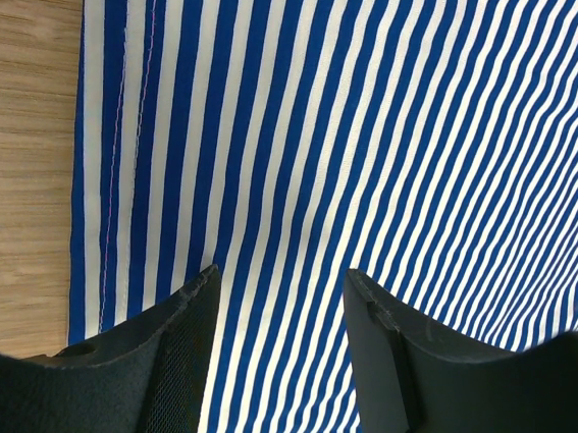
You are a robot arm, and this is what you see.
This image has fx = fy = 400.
Operator: Looking from the camera, how much further away is the point at x=501, y=190 than the point at x=176, y=68? Don't use digits.
Robot: seven centimetres
Operator: The point at x=1, y=112 is how far from the camera? Don't use digits.
Robot: ten centimetres
Operator: I want the one farther from the camera, the point at x=274, y=274 or the point at x=130, y=193.
Robot: the point at x=274, y=274
Operator: Need the farther of the point at x=124, y=88 and the point at x=383, y=194 from the camera.
Robot: the point at x=383, y=194
Operator: how far between the point at x=501, y=190 and the point at x=176, y=68
Don't use digits.
Robot: fifteen centimetres
Operator: How far is it from the point at x=124, y=88 over to the point at x=274, y=274? Don't use digits.
Robot: nine centimetres
